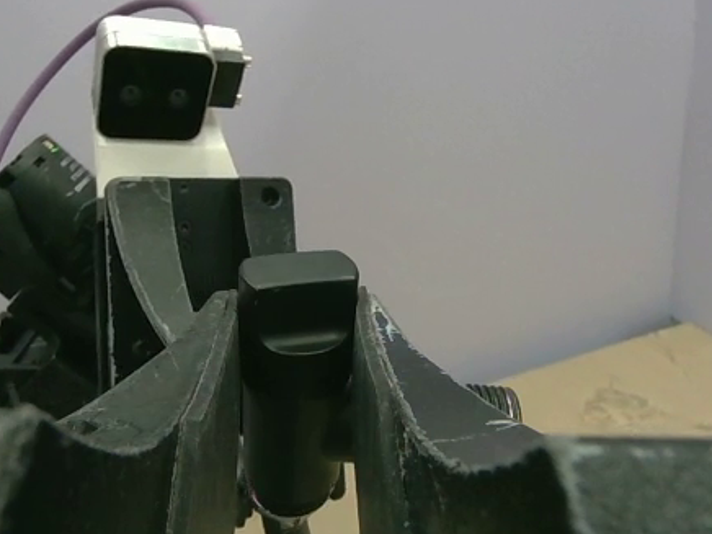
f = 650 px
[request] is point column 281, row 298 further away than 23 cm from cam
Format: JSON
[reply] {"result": false}
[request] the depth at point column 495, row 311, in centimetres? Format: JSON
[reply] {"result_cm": 82.9}
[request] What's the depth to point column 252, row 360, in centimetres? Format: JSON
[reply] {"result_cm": 13.1}
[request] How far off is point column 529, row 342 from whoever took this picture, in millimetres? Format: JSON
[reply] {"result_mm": 864}
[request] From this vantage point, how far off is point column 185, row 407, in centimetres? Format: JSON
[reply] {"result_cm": 8.2}
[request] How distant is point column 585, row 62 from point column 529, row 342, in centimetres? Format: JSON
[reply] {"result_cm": 35.4}
